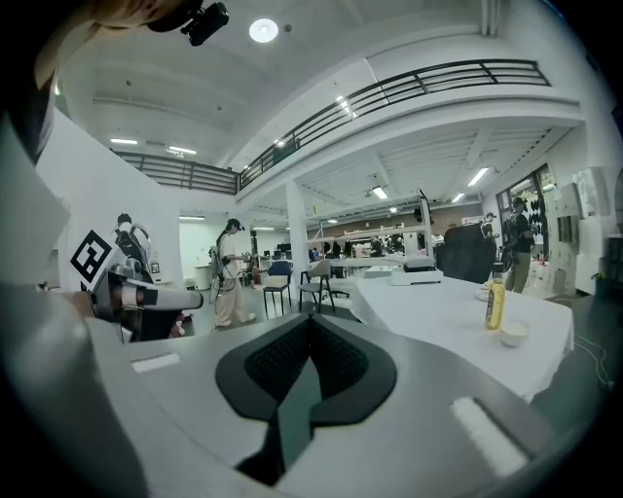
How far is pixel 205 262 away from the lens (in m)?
4.272

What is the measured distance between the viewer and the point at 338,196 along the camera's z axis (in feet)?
15.409

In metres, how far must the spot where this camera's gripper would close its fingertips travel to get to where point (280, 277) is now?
2.442

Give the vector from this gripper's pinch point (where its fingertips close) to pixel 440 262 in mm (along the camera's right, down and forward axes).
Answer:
(1115, 114, 928)

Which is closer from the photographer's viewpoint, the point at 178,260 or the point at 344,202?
the point at 178,260

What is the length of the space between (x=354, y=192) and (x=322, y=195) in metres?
1.019

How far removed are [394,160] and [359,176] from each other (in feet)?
2.992

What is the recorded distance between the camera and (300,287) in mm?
2148

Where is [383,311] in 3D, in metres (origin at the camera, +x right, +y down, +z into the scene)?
(0.312, 0.307, 0.583)

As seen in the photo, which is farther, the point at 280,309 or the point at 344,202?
the point at 344,202

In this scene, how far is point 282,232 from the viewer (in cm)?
560.3

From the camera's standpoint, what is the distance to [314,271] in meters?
2.382

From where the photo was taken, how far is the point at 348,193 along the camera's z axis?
14.442 feet

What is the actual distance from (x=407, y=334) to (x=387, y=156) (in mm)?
3019

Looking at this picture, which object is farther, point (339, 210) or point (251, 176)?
point (251, 176)

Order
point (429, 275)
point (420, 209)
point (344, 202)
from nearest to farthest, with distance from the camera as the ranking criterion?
point (429, 275)
point (420, 209)
point (344, 202)

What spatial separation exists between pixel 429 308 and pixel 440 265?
79.9 cm

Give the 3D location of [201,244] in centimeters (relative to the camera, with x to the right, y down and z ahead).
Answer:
(-371.9, 5.6, 423.1)

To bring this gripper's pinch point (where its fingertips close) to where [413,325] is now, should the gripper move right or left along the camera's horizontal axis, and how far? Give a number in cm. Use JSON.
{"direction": "right", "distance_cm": 36.7}

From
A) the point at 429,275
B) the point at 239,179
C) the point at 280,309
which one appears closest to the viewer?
the point at 429,275

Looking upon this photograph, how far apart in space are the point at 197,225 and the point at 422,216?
5.995m

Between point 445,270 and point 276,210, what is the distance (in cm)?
499.2

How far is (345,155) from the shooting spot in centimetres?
199.8

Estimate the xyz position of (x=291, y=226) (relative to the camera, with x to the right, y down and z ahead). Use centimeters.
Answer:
(-40.8, -32.1, 275.2)

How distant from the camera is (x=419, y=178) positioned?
3.275 meters

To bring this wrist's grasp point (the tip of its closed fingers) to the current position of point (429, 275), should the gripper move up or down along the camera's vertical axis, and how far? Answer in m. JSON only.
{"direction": "down", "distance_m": 0.158}

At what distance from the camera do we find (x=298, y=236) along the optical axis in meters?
2.687
